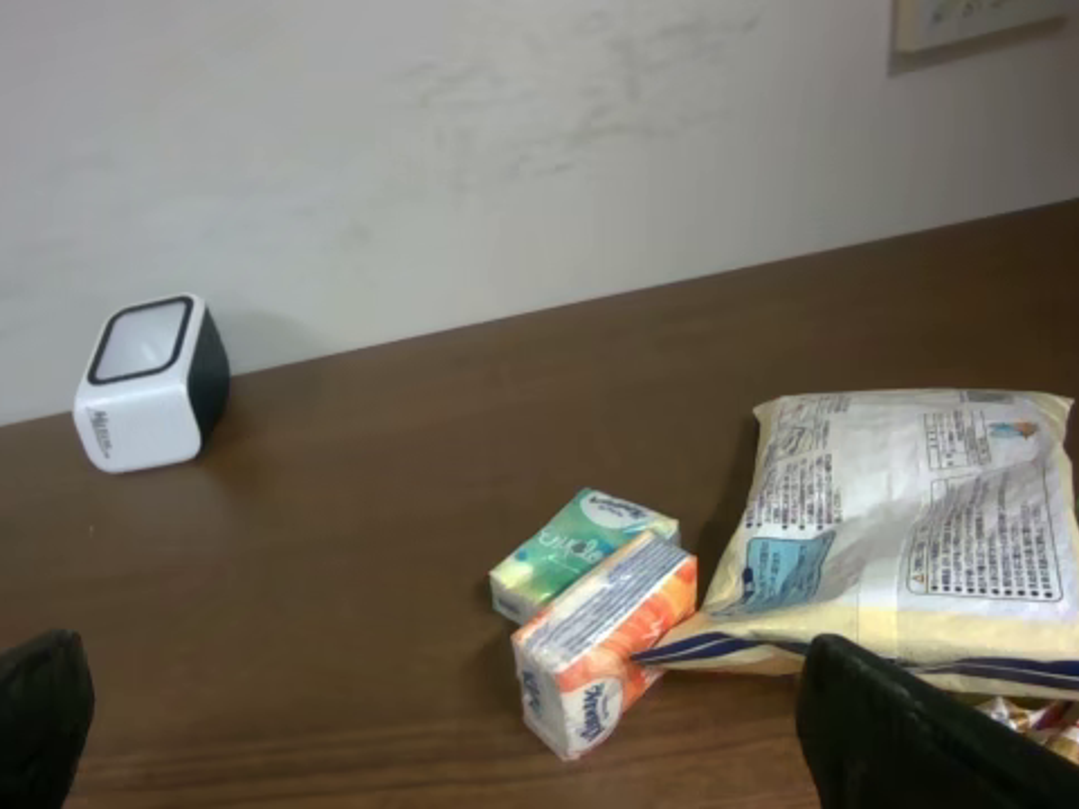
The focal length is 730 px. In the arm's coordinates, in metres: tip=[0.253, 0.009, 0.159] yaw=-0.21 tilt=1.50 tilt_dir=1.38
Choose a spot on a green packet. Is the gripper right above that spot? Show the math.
Green packet: at (599, 520)
Where the gripper would land: below the picture
Offset right in the picture ≈ 0.038 m
Offset up in the picture ≈ 0.199 m
Picture right, in the arm's axes = (cos(yaw), sin(yaw)) = (cos(-0.21), sin(-0.21)) = (0.978, -0.208)
Picture up, in the arm's axes = (-sin(yaw), cos(yaw)) = (0.208, 0.978)
Move = offset right × picture right + offset up × picture up = 0.038 × (0.978, -0.208) + 0.199 × (0.208, 0.978) = (0.079, 0.187) m
New position = tip + move = (0.253, 0.009) + (0.079, 0.187) = (0.332, 0.196) m
Length of the move = √(0.079² + 0.187²) = 0.203 m
Lined up (within 0.02 m)? 0.203 ≥ 0.02, so no
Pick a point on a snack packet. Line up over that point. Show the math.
Snack packet: at (909, 549)
Where the gripper would land: below the picture
Offset right in the picture ≈ 0.124 m
Offset up in the picture ≈ 0.110 m
Picture right, in the arm's axes = (cos(yaw), sin(yaw)) = (cos(-0.21), sin(-0.21)) = (0.978, -0.208)
Picture up, in the arm's axes = (-sin(yaw), cos(yaw)) = (0.208, 0.978)
Move = offset right × picture right + offset up × picture up = 0.124 × (0.978, -0.208) + 0.110 × (0.208, 0.978) = (0.144, 0.082) m
New position = tip + move = (0.253, 0.009) + (0.144, 0.082) = (0.397, 0.091) m
Length of the move = √(0.144² + 0.082²) = 0.166 m
Lined up to begin with (within 0.02 m)? 0.166 ≥ 0.02, so no
